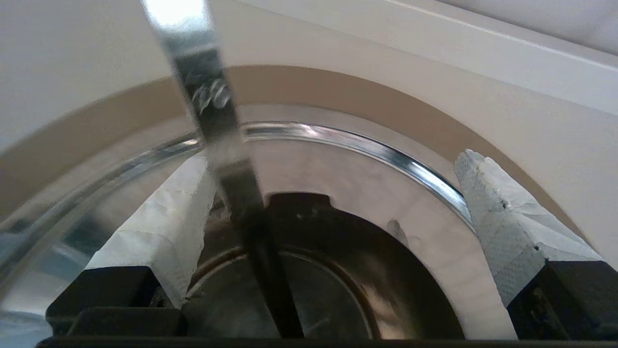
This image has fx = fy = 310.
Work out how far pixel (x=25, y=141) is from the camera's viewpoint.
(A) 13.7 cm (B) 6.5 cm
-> (A)
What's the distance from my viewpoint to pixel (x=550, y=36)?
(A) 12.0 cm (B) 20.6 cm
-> (B)
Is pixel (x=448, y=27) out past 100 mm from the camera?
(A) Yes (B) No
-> (A)
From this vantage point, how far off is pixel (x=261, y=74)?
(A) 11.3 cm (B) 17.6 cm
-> (B)
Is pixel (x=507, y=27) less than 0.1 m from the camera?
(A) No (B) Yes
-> (A)
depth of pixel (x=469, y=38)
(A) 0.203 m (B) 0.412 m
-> (A)
